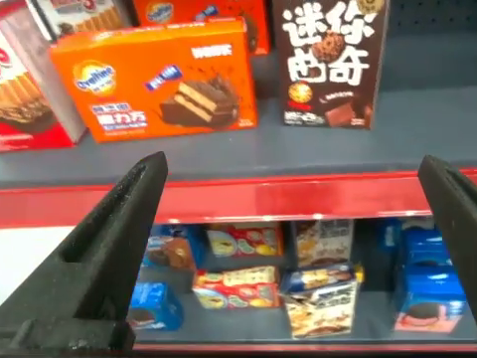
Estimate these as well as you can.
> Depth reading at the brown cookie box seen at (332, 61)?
282 millimeters
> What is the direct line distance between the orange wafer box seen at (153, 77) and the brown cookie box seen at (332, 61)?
161 millimeters
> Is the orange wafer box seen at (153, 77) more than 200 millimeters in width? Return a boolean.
false
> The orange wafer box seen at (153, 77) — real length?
175 millimeters
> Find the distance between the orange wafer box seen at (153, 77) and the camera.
301 millimeters
